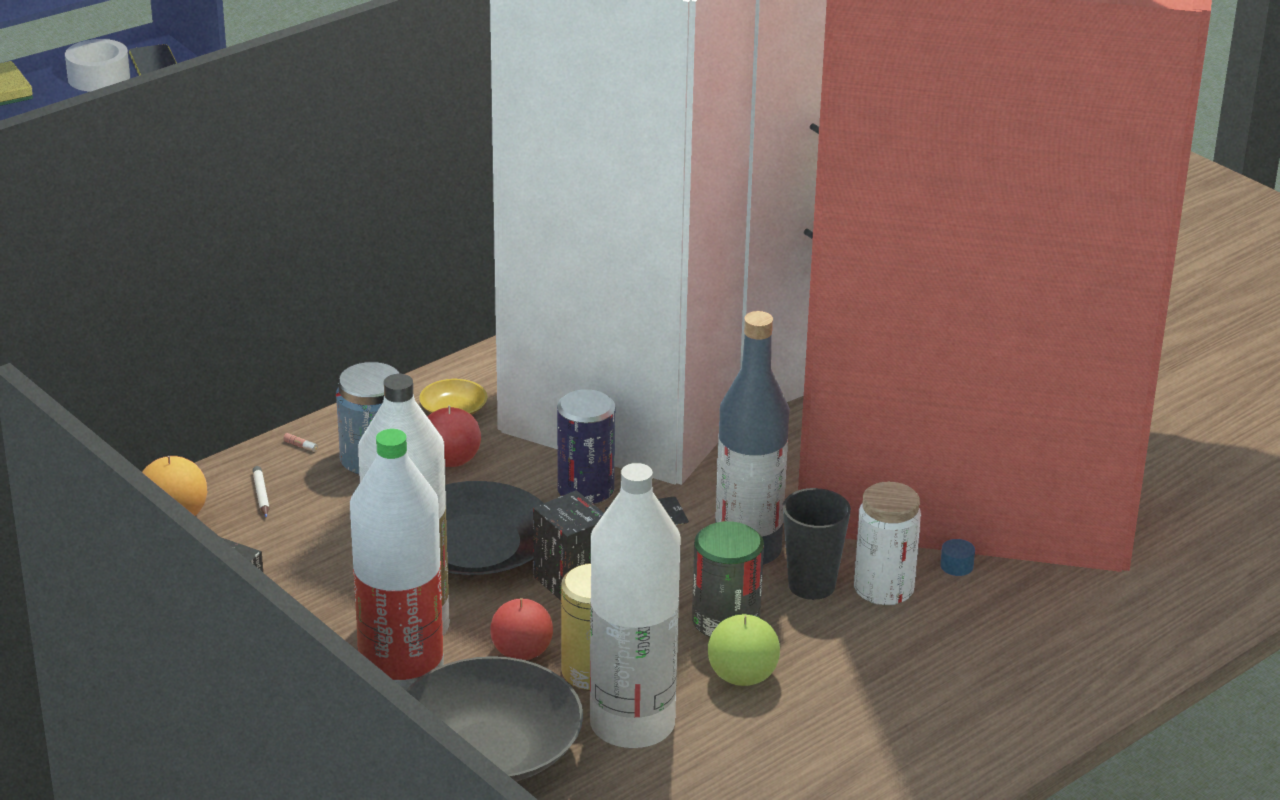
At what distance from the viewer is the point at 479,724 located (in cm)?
269.8

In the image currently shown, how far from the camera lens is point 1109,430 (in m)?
2.84

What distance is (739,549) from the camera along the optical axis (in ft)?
9.12

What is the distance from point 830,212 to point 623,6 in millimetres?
308

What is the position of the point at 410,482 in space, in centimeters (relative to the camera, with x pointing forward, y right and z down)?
(259.8, -22.7, 8.1)

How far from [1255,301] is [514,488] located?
106.2 centimetres

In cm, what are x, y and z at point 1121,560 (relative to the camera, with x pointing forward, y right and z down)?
(293.2, 53.6, 17.9)

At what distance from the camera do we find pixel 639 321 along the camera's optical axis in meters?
2.97

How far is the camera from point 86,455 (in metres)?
2.74

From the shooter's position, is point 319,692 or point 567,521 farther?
point 567,521

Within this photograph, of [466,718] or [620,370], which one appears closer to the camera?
[466,718]

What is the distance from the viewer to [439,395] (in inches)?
126.36

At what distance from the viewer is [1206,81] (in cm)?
589.6

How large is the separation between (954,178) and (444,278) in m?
1.06

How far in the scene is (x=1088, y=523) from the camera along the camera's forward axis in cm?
291.3

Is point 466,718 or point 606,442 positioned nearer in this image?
point 466,718

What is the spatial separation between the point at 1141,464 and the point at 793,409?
1.639ft
